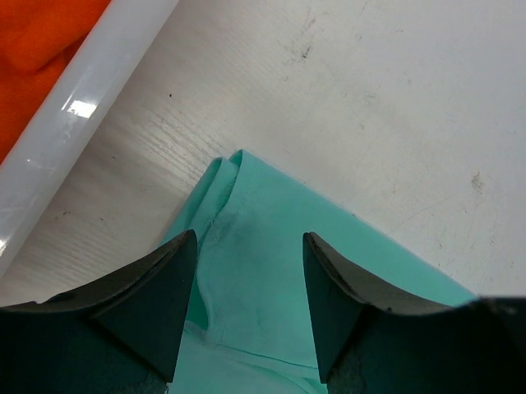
To reach the teal cloth seen at column 249, row 213, does the orange cloth seen at column 43, row 32 need to go left or right, judging by the image? Right
Moving the orange cloth seen at column 43, row 32 toward the teal cloth seen at column 249, row 213: up or down, as seen in the picture? Down
compared to the orange cloth seen at column 43, row 32, is the teal cloth seen at column 249, row 213 farther from or closer to the camera? Farther
